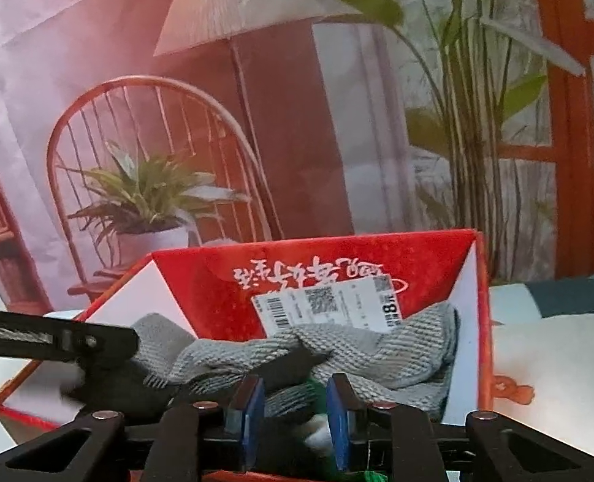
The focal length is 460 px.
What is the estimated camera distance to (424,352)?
0.268 meters

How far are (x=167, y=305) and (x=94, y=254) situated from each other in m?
0.447

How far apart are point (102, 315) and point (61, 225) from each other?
0.527 m

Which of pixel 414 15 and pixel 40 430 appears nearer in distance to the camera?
pixel 40 430

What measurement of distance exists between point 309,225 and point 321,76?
21.9 cm

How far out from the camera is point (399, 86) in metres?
0.550

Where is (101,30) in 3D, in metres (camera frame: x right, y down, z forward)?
(-0.297, -0.327, 0.607)

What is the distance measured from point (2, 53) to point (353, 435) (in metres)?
0.888

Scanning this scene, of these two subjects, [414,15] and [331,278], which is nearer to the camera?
[331,278]

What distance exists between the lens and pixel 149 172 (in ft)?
2.289

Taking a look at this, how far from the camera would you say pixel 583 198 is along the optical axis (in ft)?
1.750

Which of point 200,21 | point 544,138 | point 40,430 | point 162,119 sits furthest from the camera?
point 162,119

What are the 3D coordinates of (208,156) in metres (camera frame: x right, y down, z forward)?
(-0.129, -0.125, 0.660)

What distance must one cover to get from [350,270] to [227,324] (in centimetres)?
14.4

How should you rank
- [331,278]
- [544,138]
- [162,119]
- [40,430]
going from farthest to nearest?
[162,119], [544,138], [331,278], [40,430]

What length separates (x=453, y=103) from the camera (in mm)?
539

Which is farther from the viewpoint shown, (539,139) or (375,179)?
(375,179)

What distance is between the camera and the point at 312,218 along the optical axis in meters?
0.668

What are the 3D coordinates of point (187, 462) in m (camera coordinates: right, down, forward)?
(-0.018, 0.037, 0.069)

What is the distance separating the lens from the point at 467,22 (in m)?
0.486

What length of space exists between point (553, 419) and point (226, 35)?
0.576m

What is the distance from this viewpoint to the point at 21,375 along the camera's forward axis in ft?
0.932

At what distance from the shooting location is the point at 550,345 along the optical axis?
1.232 feet
